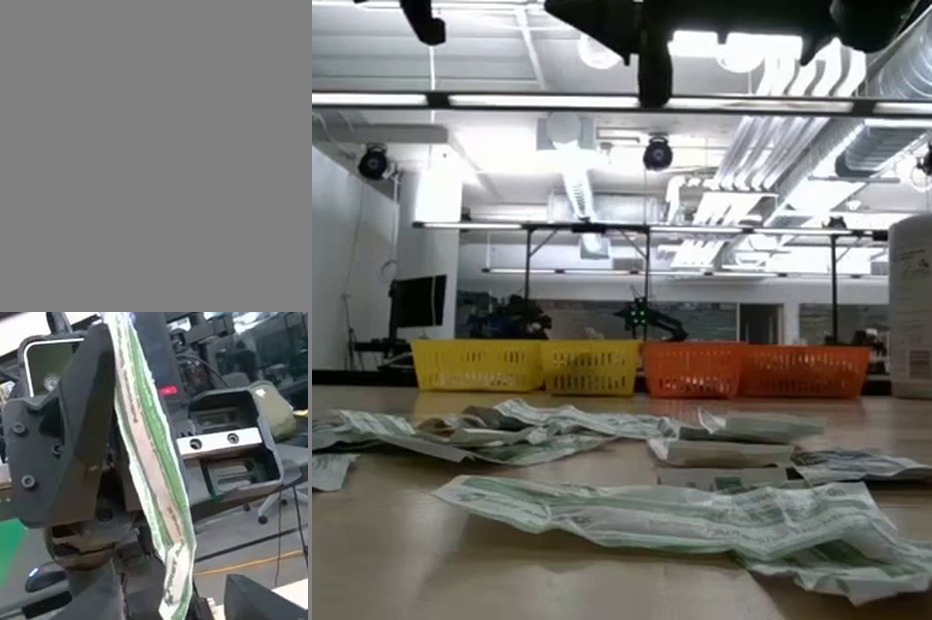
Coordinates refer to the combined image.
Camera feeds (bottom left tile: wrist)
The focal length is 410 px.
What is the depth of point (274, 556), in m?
2.56
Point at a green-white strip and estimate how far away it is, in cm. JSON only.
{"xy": [151, 482], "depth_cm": 11.0}
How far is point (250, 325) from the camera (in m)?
3.37
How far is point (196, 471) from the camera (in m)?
0.20
